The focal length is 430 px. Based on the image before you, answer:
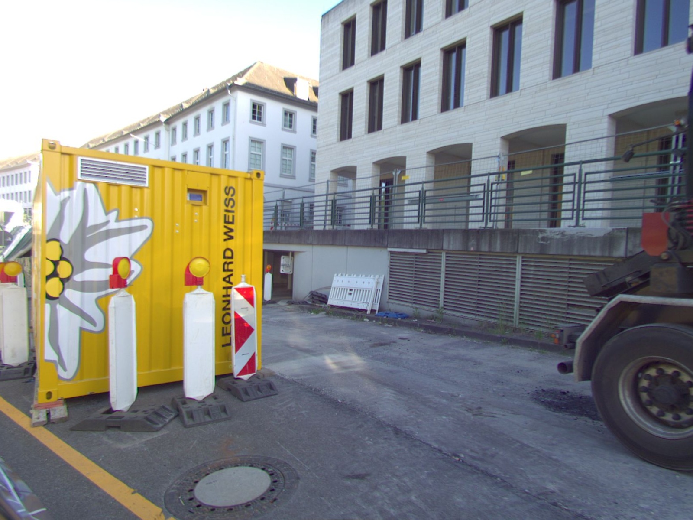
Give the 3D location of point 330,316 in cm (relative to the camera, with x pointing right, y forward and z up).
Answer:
(-49, 1299, -164)

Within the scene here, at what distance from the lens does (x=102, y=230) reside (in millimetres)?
4561

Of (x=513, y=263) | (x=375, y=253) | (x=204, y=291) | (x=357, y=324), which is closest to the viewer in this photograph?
(x=204, y=291)

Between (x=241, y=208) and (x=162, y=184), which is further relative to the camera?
(x=241, y=208)

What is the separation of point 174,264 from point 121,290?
108 centimetres

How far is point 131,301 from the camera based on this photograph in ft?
13.4

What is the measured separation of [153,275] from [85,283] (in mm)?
675

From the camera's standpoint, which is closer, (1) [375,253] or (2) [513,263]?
(2) [513,263]

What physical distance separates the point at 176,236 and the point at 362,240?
26.8 ft

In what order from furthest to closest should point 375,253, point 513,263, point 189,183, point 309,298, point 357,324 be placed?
1. point 309,298
2. point 375,253
3. point 357,324
4. point 513,263
5. point 189,183

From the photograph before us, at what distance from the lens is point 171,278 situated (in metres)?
5.01

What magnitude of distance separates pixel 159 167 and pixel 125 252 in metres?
1.03

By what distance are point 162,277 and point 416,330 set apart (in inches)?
255

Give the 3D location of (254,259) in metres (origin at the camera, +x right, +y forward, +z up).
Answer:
(-1.19, 5.57, 0.01)

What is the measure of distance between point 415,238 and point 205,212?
6.84 m

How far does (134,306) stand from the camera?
412 centimetres

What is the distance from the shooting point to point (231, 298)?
548cm

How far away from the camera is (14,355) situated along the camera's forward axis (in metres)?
6.90

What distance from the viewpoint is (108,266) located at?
15.2 feet

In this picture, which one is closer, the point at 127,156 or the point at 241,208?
the point at 127,156

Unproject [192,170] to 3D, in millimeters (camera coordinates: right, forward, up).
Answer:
(-1827, 5114, 1027)

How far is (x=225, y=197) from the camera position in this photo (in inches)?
210

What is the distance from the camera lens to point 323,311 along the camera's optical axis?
1340 centimetres
